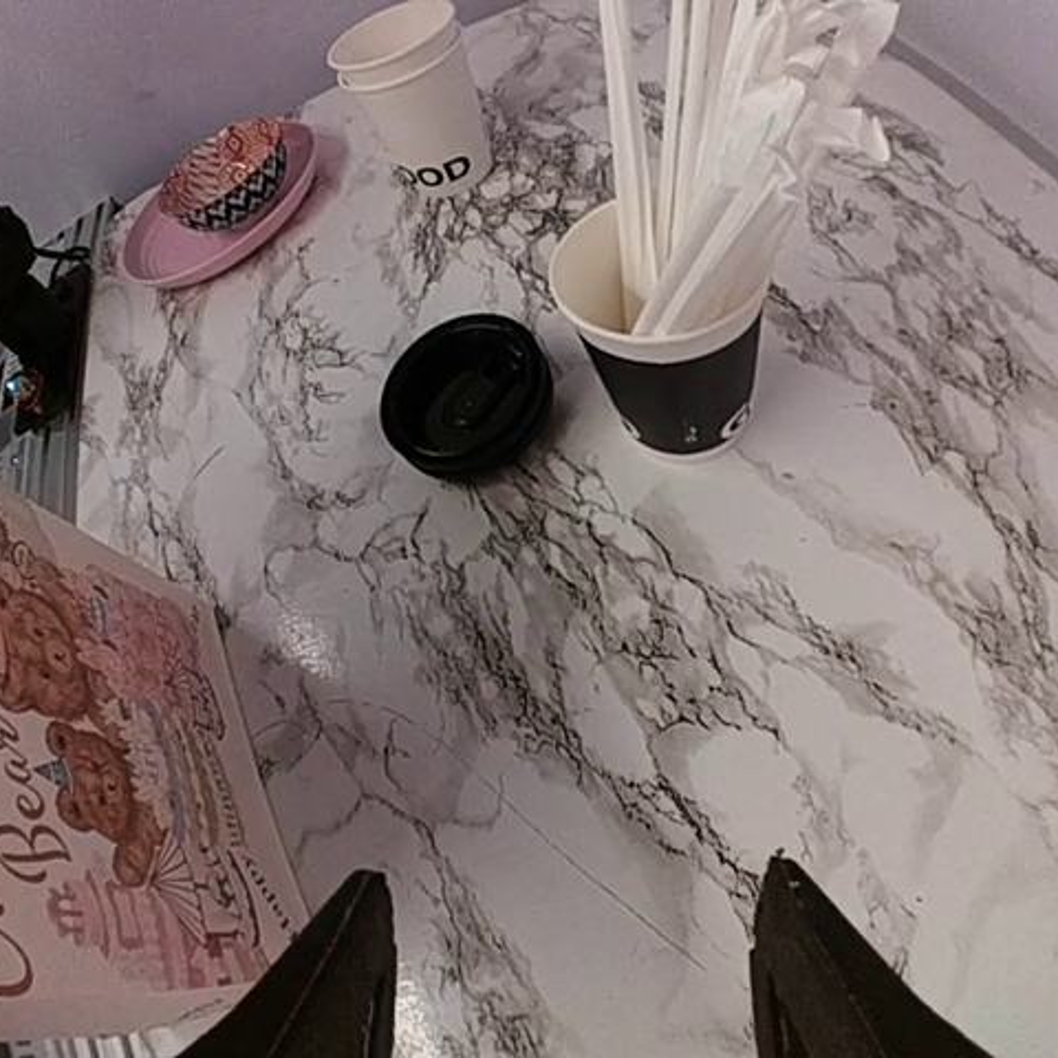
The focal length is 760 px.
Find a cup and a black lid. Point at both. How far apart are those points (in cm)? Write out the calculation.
Cup: at (679, 386), depth ≈ 29.9 cm
Black lid: at (468, 395), depth ≈ 39.5 cm
Gap in the image plane ≈ 9.8 cm
Depth gap = 39.5 - 29.9 = 9.6 cm
Distance = √(gap in the image plane² + depth gap²) = √(9.8² + 9.6²) = 13.7 cm
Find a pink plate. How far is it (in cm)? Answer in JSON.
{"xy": [166, 254], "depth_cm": 56.8}
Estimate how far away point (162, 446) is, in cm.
46.7
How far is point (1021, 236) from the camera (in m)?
0.38
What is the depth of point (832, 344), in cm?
37.8
